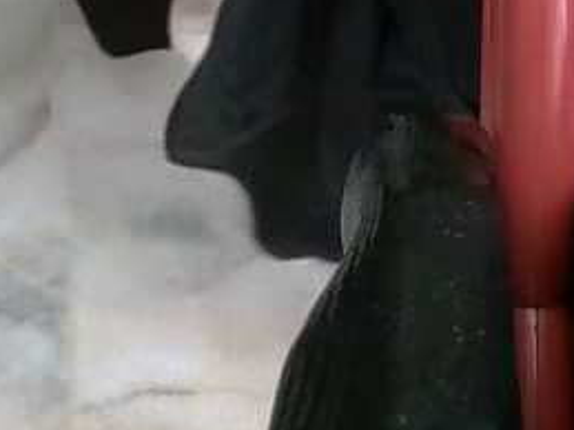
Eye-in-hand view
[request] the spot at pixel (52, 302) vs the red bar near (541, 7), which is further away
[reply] The spot at pixel (52, 302).
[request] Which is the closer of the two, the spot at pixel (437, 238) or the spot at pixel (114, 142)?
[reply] The spot at pixel (437, 238).
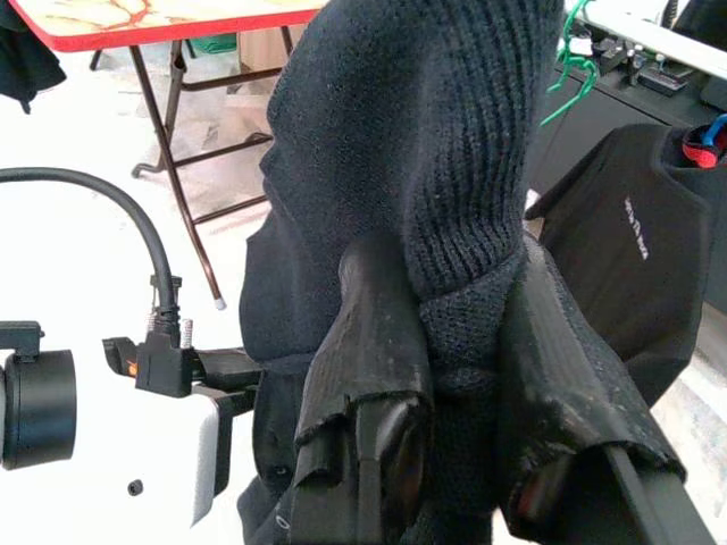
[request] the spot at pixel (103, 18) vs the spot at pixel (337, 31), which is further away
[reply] The spot at pixel (103, 18).
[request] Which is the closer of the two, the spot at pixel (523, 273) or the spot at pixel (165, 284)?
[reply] The spot at pixel (523, 273).
